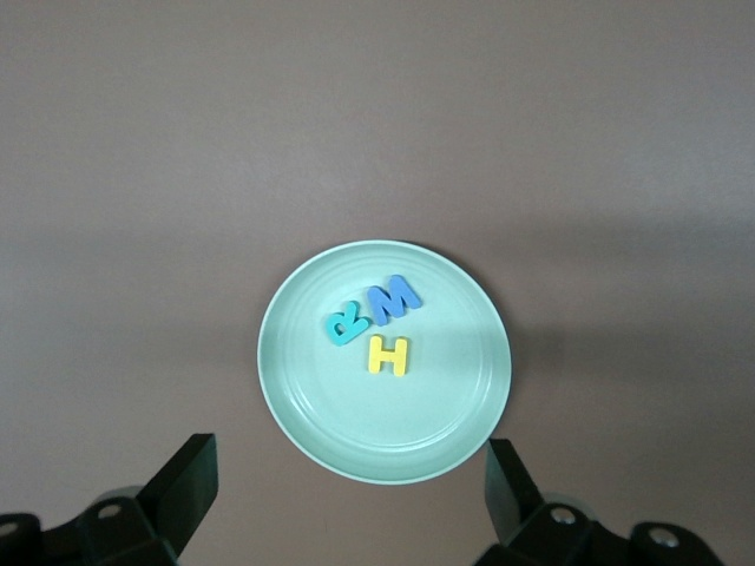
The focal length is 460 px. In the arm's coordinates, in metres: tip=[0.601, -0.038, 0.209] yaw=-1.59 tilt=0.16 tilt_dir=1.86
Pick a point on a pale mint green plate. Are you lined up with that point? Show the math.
Pale mint green plate: at (381, 427)
Going straight down, the gripper lands at: (407, 329)
Offset right in the picture: about -0.022 m
Offset up in the picture: about -0.085 m
Picture right, in the arm's axes = (cos(yaw), sin(yaw)) = (cos(-1.59), sin(-1.59)) = (-0.019, -1.000)
Picture up, in the arm's axes = (-sin(yaw), cos(yaw)) = (1.000, -0.019)
Move = offset right * picture right + offset up * picture up = -0.022 * (-0.019, -1.000) + (-0.085) * (1.000, -0.019) = (-0.085, 0.024) m
New position = tip + move = (0.601, -0.038) + (-0.085, 0.024) = (0.516, -0.014) m
Length of the move = sqrt((-0.085)^2 + 0.024^2) = 0.088 m
Lined up (within 0.02 m)? 0.088 >= 0.02, so no
